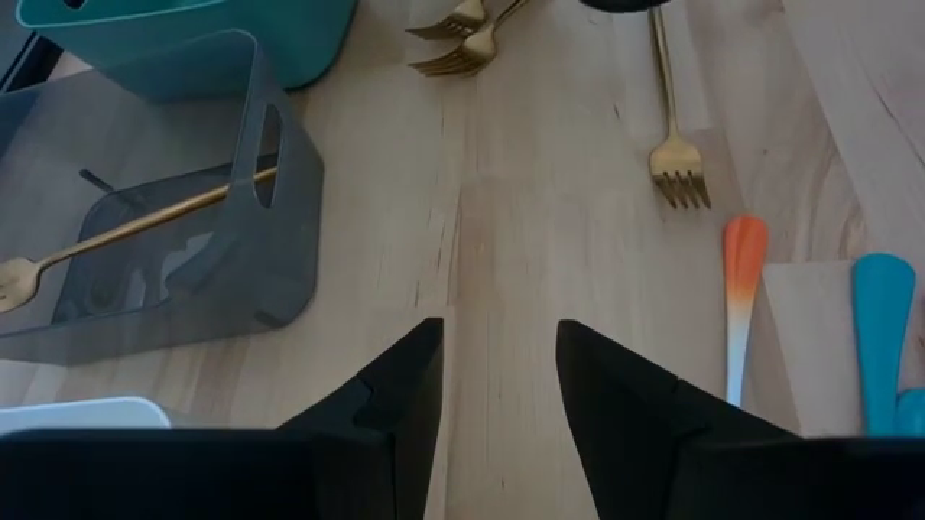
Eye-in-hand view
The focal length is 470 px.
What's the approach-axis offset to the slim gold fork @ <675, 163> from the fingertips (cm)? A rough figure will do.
14
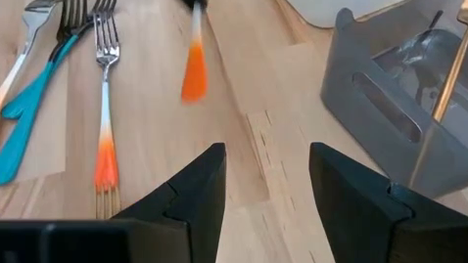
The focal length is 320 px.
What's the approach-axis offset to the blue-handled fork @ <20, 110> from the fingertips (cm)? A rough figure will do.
14
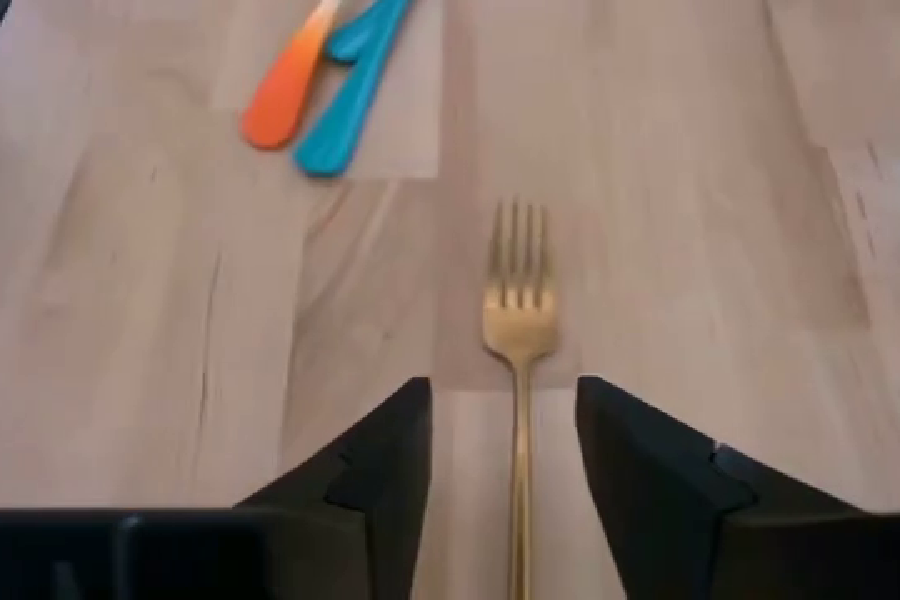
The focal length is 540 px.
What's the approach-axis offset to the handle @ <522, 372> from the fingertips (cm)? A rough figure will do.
5
